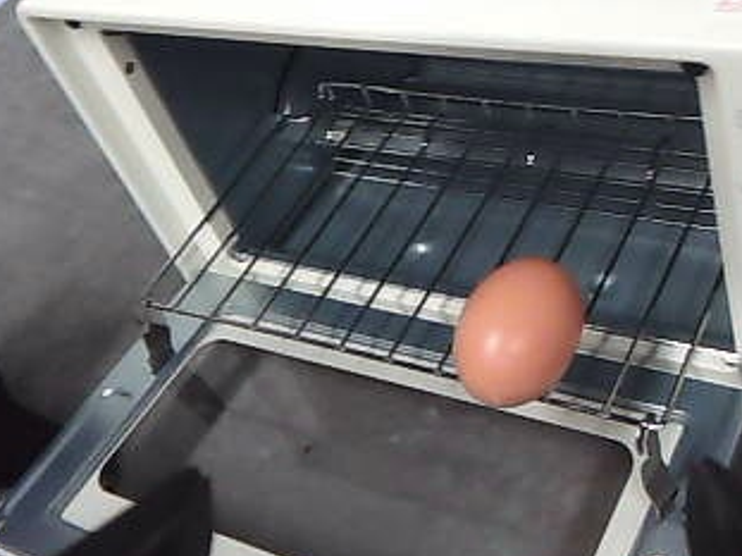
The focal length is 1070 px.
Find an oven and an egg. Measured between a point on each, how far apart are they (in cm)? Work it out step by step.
Oven: at (456, 17), depth ≈ 34.2 cm
Egg: at (526, 313), depth ≈ 37.4 cm
Difference across the image ≈ 9.9 cm
Depth difference = 37.4 − 34.2 = 3.2 cm
Distance = √(difference across the image² + depth difference²) = √(9.9² + 3.2²) = 10.4 cm
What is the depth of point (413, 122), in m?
0.585
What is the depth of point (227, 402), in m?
0.536
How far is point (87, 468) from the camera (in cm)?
50.4
